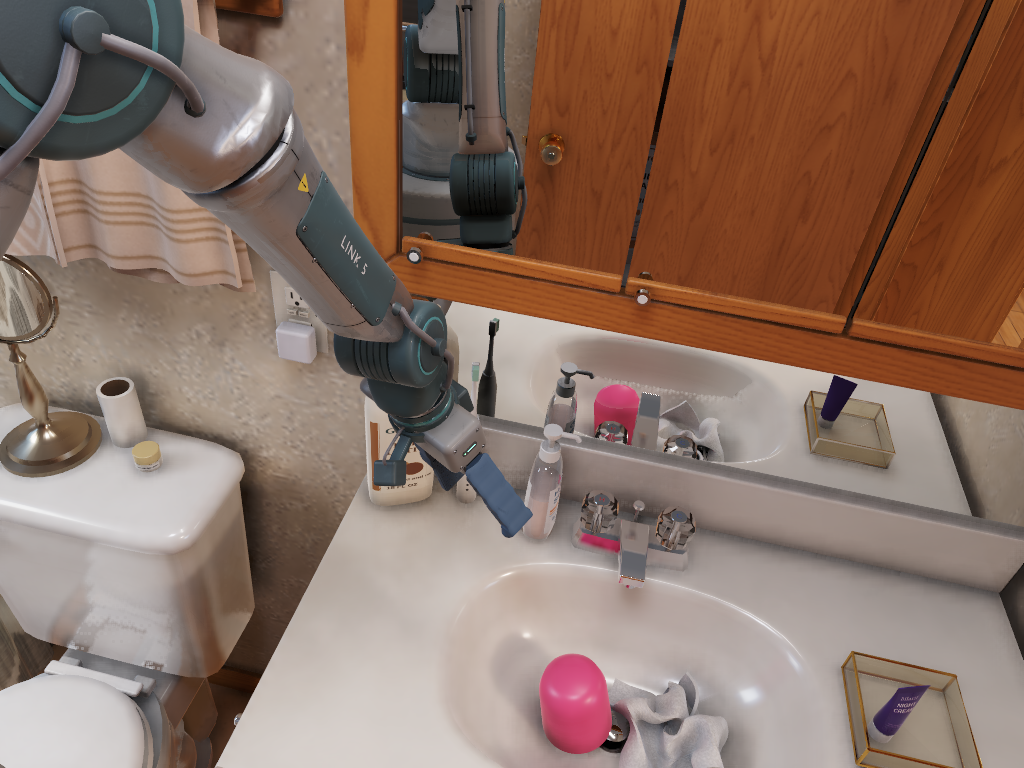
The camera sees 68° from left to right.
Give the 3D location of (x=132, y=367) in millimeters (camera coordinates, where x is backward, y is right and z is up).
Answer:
(-1163, -585, 25)

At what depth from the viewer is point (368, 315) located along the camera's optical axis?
55.3 centimetres

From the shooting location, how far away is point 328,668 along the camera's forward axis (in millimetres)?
874

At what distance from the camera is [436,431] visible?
2.314 ft

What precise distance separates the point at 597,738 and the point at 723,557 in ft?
0.981

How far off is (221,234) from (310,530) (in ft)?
2.023

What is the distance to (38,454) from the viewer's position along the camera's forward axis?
43.94 inches

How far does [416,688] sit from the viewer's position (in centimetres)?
86.4

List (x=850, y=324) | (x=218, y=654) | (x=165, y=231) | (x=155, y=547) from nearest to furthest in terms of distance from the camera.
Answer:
(x=850, y=324) → (x=165, y=231) → (x=155, y=547) → (x=218, y=654)

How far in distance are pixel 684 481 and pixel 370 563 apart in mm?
440

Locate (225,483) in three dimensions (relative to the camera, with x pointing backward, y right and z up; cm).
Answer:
(-114.5, -43.5, -15.1)

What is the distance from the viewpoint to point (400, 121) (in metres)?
0.713

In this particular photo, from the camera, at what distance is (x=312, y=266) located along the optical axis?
48.8cm

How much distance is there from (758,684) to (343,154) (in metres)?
0.842

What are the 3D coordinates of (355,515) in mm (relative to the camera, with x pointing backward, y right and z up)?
(-1056, -219, -184)

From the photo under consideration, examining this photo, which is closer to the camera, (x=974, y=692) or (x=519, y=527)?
(x=519, y=527)

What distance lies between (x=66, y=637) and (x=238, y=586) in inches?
12.03

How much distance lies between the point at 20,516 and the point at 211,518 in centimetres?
25.8

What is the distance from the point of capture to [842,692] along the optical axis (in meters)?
0.909

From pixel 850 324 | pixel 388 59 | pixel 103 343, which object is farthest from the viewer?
pixel 103 343

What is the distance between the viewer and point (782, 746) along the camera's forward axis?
36.05 inches

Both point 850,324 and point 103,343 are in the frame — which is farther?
point 103,343

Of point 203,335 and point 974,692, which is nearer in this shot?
point 974,692
